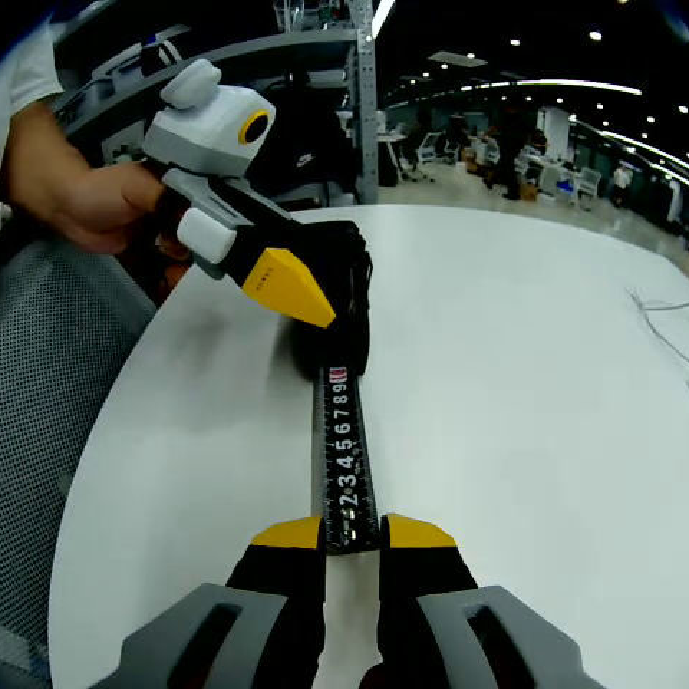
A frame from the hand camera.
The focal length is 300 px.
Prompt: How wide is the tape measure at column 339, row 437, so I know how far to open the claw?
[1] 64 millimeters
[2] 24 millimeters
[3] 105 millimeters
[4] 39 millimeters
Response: 2

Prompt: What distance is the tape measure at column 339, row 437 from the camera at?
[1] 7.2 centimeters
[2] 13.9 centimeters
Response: 2

